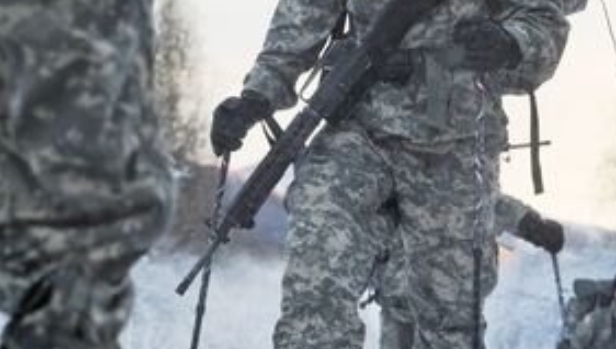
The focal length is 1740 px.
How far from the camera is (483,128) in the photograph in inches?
233

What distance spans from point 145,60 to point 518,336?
40.1 metres

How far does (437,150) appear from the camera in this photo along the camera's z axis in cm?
579

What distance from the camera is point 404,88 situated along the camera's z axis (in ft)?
18.7

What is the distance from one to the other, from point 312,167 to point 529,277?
135 feet

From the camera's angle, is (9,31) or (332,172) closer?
(9,31)

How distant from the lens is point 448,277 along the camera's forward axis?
5.97 metres

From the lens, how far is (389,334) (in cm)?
931

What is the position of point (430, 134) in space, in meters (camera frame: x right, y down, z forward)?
(0.40, -0.13, 5.72)

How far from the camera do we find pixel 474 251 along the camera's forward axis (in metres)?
5.93

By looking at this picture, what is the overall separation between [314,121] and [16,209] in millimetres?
3928

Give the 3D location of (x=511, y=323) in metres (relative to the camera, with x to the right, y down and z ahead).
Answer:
(4.93, 3.61, 41.86)

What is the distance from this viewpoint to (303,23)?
593cm

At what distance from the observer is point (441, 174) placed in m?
5.84

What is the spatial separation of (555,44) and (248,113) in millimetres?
1060

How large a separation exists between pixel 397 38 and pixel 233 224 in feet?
2.82

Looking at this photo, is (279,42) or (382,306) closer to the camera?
(279,42)

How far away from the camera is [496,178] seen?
20.3 ft

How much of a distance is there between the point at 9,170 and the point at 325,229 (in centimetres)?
363

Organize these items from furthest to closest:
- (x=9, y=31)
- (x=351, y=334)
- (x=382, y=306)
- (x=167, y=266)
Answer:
(x=167, y=266)
(x=382, y=306)
(x=351, y=334)
(x=9, y=31)

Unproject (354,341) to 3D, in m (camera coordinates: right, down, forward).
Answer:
(0.15, 0.53, 5.52)

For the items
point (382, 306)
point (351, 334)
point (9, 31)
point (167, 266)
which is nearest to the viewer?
point (9, 31)

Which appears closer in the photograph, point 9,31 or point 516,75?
point 9,31
